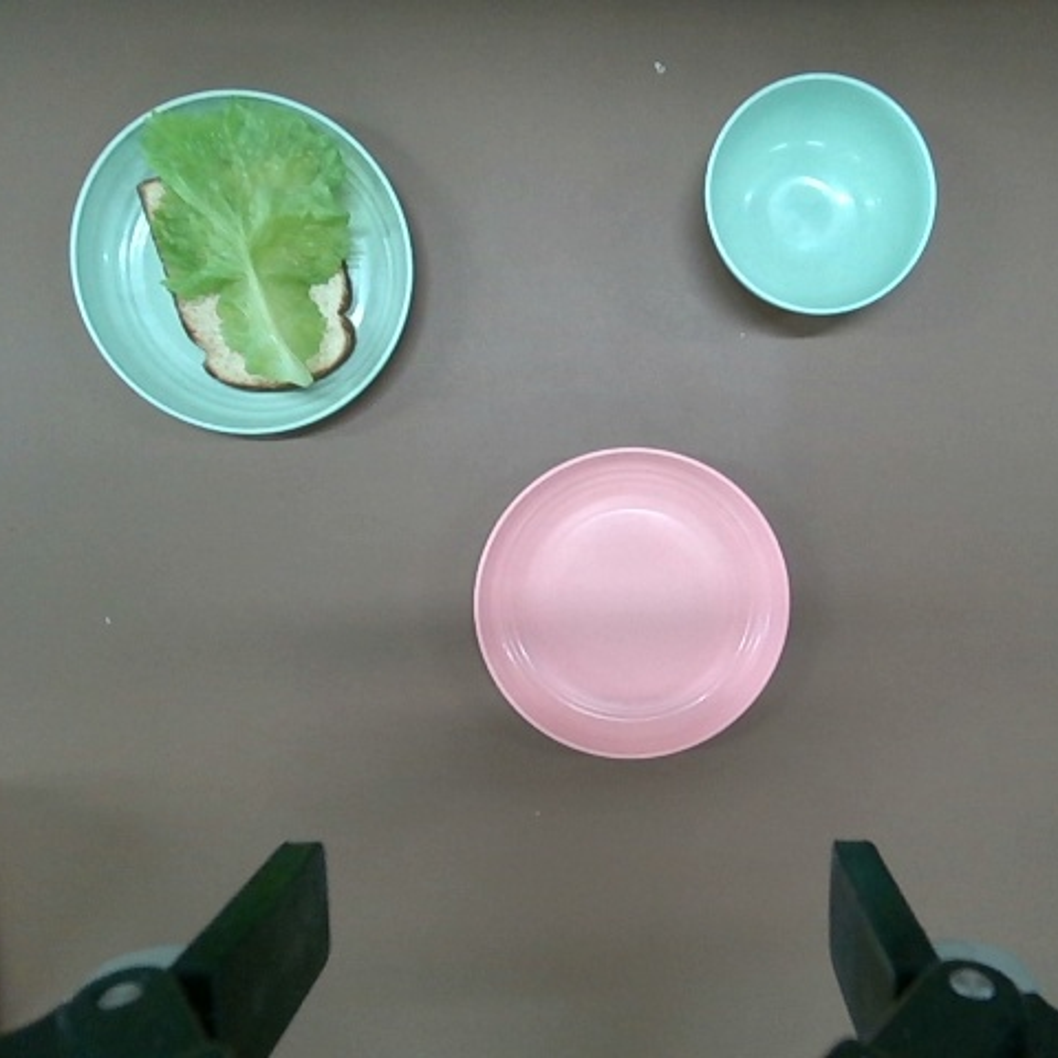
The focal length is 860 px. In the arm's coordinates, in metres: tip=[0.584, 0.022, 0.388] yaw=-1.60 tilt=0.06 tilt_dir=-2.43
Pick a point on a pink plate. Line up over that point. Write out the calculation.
Pink plate: at (631, 578)
Spot straight below the gripper: (596, 555)
Offset right in the image ≈ 0.022 m
Offset up in the image ≈ -0.015 m
Image right, in the arm's axes = (cos(yaw), sin(yaw)) = (cos(-1.60), sin(-1.60)) = (-0.029, -1.000)
Image up, in the arm's axes = (-sin(yaw), cos(yaw)) = (1.000, -0.029)
Move = offset right × image right + offset up × image up = 0.022 × (-0.029, -1.000) + (-0.015) × (1.000, -0.029) = (-0.016, -0.022) m
Target = tip + move = (0.584, 0.022) + (-0.016, -0.022) = (0.568, 0.000) m
Distance to move = √((-0.016)² + (-0.022)²) = 0.027 m
Lined up before the move (within 0.02 m)? 0.027 ≥ 0.02, so no
